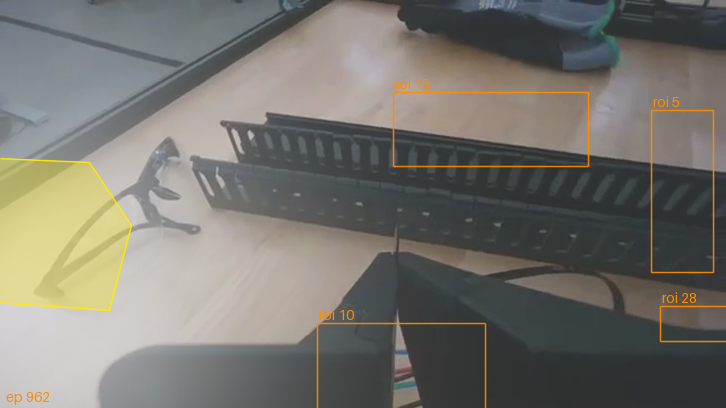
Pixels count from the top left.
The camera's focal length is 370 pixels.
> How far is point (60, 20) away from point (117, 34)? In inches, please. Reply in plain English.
The vector from point (60, 20) to point (117, 34) has a length of 26.4 in.
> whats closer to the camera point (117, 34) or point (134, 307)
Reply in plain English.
When point (117, 34) and point (134, 307) are compared by distance to the camera, the closer is point (134, 307).
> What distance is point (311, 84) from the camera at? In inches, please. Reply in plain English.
The scene depth at point (311, 84) is 15.9 in.
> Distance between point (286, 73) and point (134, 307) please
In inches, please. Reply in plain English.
The distance separating point (286, 73) and point (134, 307) is roughly 11.8 in.
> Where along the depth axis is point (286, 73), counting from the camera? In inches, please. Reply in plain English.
From the lens, point (286, 73) is about 16.7 in away.
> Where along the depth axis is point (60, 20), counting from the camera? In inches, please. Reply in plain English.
From the viewpoint of this photo, point (60, 20) is 111.4 in away.
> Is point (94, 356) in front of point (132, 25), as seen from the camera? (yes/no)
Yes
